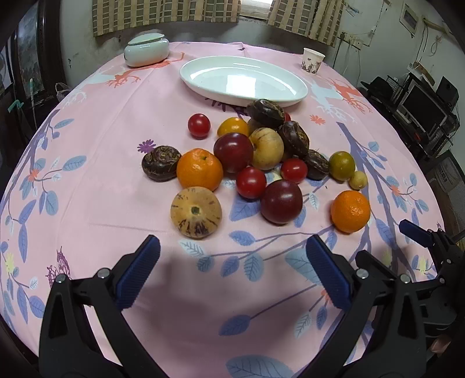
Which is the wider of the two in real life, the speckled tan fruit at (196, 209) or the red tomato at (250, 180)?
The speckled tan fruit.

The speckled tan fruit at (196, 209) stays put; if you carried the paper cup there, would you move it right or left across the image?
Left.

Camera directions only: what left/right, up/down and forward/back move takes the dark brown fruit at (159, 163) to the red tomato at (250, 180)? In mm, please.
Right: 89 millimeters, down: 17 millimeters and back: 1 millimeter.

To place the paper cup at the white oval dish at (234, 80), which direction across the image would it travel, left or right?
Left.

